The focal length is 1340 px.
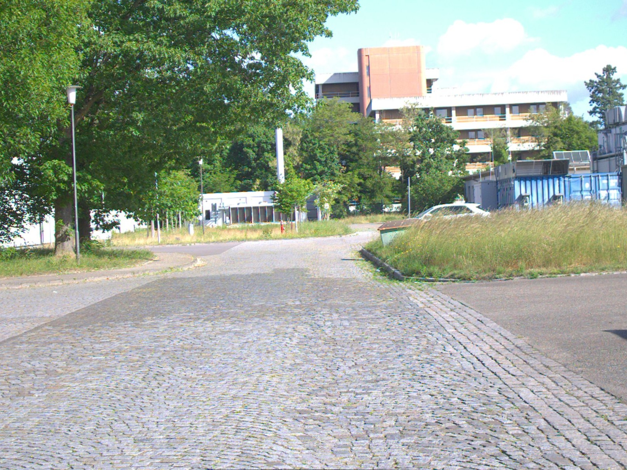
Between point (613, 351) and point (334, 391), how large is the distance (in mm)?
3569

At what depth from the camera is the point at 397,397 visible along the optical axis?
10928 mm

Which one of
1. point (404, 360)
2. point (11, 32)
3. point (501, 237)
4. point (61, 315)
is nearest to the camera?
point (404, 360)

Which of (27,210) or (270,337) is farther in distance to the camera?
(27,210)

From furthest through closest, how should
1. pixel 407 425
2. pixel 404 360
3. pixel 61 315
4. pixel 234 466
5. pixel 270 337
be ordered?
pixel 61 315 → pixel 270 337 → pixel 404 360 → pixel 407 425 → pixel 234 466

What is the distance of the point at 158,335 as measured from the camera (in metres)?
16.8

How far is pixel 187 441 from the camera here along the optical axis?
903 centimetres

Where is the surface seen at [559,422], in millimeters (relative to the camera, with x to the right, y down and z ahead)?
(1735, 1315, 9488)

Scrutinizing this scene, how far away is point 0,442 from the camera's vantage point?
9273mm

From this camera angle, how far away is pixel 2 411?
10764mm

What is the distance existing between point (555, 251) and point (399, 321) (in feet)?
33.0

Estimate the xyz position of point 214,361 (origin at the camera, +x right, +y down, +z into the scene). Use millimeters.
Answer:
(-1023, 1295, 13853)

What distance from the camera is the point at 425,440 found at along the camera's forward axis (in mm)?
8944

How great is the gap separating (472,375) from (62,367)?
166 inches

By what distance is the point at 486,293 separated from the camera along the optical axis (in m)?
23.6

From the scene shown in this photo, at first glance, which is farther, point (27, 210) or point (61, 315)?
point (27, 210)

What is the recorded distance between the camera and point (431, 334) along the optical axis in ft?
53.6

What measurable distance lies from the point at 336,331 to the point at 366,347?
219 cm

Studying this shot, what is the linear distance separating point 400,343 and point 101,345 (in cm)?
355

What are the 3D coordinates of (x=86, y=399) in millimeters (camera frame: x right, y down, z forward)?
(-1912, 1377, 11294)

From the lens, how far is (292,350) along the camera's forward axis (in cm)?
1481

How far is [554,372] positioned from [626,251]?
15.8m

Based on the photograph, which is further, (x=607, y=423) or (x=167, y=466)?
(x=607, y=423)
